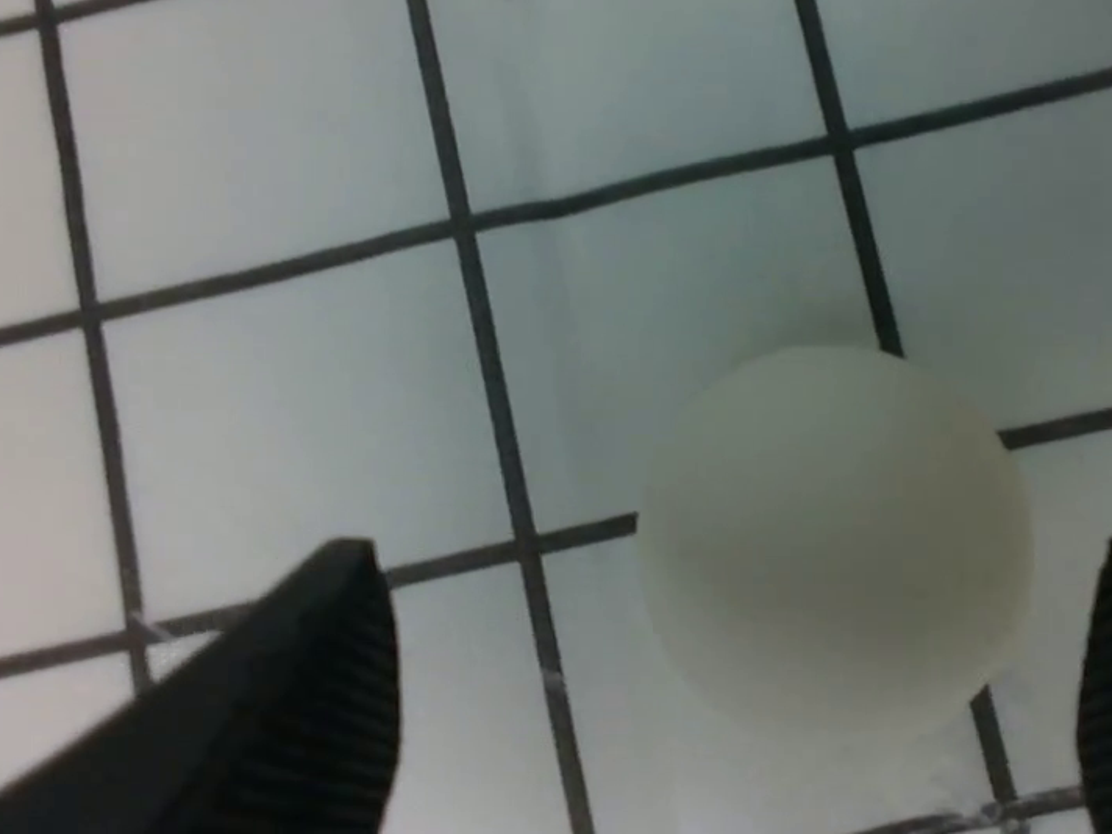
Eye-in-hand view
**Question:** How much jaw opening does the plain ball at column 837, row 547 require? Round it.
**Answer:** 4 centimetres.

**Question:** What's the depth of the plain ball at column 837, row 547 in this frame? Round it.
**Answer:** 14 centimetres.

